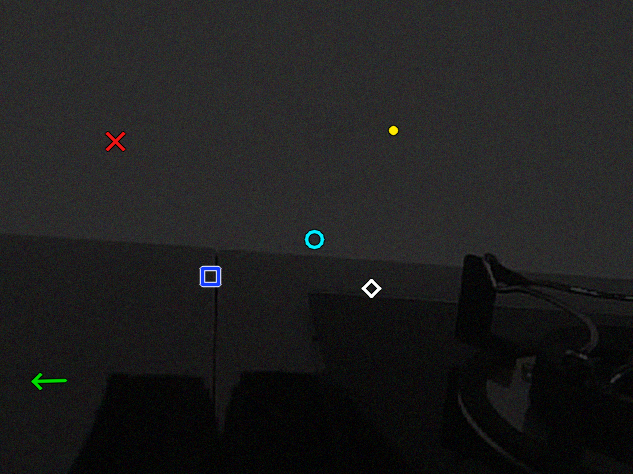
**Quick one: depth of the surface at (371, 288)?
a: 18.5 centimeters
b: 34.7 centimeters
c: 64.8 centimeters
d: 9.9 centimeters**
c

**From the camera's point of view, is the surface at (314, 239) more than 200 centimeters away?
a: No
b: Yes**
a

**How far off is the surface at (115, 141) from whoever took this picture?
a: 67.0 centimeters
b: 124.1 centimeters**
a

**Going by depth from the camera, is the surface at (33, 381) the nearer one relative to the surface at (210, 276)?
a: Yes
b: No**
a

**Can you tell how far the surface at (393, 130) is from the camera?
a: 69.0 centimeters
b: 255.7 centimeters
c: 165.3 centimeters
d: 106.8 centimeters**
a

